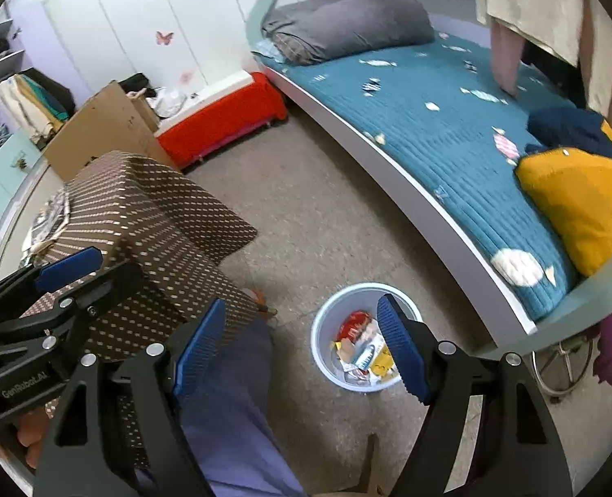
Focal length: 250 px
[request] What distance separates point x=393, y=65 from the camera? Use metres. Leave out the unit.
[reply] 0.797
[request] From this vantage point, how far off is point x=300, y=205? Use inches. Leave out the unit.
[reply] 42.4
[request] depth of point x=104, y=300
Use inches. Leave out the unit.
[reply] 3.4
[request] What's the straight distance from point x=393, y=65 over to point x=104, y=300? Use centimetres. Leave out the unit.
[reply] 115.3
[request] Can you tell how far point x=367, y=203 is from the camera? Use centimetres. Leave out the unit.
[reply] 99.0
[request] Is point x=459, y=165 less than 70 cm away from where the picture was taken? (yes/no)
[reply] yes
